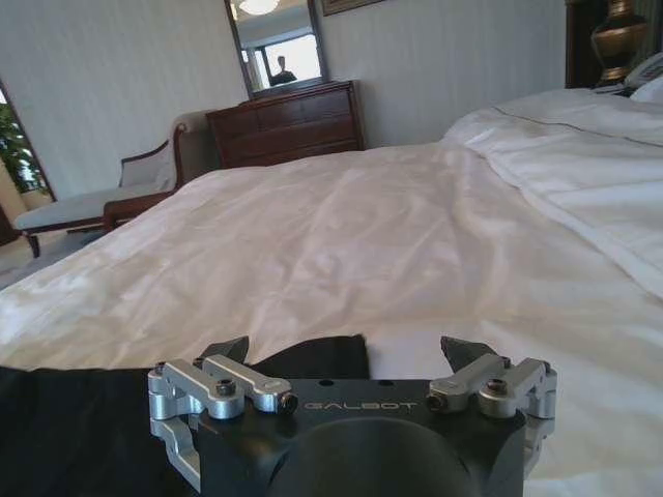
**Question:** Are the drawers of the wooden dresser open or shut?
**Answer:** The dresser's drawers look shut.

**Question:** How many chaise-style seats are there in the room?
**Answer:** There is one chaise-style seat, over on the left.

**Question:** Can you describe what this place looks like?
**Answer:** It looks like a bedroom or hotel room, seen from low over a large bed with white bedding and some black fabric lying on it. Behind the bed are a reddish-brown wooden dresser with a mirror above it and a pale upholstered seat. A lamp with a bronze-coloured base stands at the upper right, and some green leaves show at the far left.

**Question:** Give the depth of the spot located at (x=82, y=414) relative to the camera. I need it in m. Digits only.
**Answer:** 0.38

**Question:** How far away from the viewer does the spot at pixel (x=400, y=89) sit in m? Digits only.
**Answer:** 3.28

